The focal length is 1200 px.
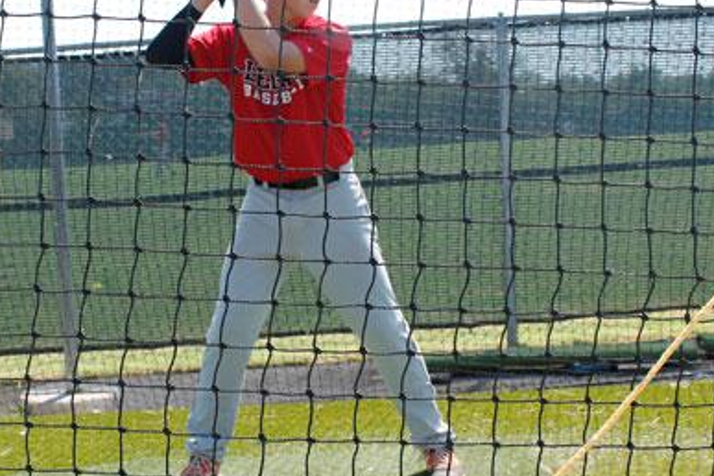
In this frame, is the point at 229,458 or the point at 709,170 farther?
the point at 709,170

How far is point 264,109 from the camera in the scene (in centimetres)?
395

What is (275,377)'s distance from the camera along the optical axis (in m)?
6.22

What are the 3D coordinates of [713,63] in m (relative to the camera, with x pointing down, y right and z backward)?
(-1.01, 2.06, -7.09)

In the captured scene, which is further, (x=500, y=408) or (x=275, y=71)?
(x=500, y=408)

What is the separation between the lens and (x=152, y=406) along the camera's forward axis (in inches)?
222

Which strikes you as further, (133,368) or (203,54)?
(133,368)

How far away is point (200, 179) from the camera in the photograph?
7.48 metres

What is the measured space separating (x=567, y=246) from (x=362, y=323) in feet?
14.3

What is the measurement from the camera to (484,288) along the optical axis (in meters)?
7.67

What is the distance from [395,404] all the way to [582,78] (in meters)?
2.90

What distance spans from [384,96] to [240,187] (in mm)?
1110

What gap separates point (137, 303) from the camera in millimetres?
7611

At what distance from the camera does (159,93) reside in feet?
22.5

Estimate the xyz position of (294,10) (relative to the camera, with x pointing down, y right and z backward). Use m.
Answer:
(-0.73, -0.20, -3.86)

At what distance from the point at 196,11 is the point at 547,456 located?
83.7 inches

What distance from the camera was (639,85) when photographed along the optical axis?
7013 mm

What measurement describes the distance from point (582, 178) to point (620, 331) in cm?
150

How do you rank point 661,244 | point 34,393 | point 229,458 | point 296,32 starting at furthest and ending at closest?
point 661,244, point 34,393, point 229,458, point 296,32

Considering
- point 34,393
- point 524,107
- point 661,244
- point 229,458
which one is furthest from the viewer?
point 661,244

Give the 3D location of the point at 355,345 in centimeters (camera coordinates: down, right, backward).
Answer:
(62, -1, -693)

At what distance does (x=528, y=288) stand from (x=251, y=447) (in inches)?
141

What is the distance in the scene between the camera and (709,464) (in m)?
4.43
